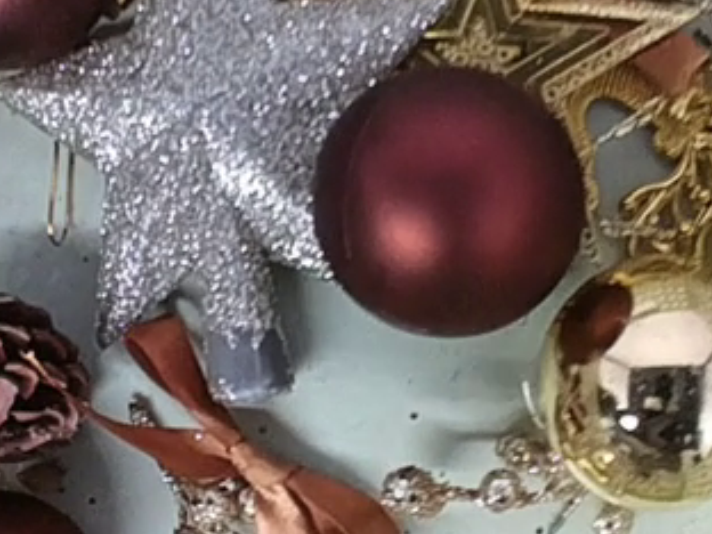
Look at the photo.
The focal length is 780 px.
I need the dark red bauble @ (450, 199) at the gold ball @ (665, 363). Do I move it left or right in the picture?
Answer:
right
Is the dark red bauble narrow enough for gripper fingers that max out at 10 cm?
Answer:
yes
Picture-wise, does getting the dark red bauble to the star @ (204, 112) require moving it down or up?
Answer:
up
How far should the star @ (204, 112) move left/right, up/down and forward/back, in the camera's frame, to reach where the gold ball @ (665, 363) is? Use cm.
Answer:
right: 8.5 cm, down: 4.7 cm and back: 2.8 cm
